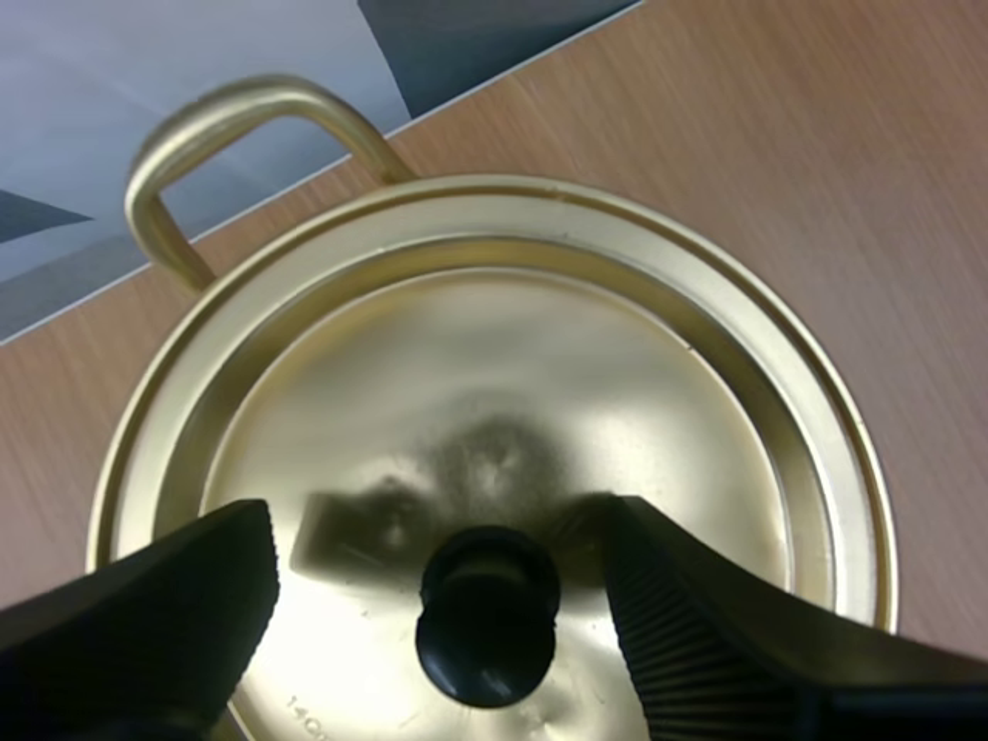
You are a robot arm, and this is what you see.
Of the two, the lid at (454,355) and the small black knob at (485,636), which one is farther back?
lid
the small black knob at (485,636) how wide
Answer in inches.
0.9
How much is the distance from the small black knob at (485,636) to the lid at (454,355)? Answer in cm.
6.2
